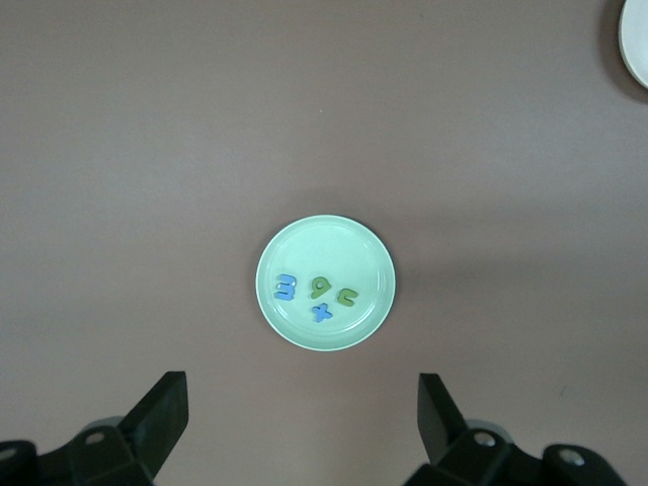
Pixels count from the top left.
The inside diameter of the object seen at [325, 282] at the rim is 19 centimeters.
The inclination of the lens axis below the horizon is 83 degrees.
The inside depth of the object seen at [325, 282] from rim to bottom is 2 centimeters.
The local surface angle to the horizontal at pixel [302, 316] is 1 degree.
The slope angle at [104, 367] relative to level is 0 degrees.
